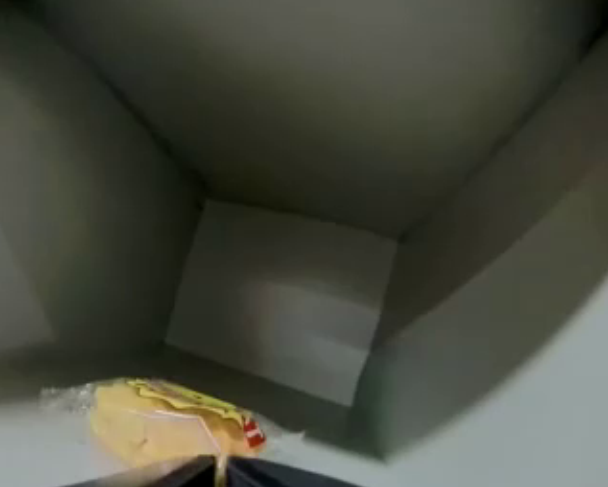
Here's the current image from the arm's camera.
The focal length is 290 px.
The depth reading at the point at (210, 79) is 18.9 cm.
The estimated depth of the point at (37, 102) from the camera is 13.3 cm.
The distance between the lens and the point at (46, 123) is 14.3 cm.
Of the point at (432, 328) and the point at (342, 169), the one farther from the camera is the point at (342, 169).
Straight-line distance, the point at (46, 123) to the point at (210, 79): 11.3 cm.
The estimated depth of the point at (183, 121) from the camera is 24.5 cm.
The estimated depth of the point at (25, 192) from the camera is 13.4 cm.
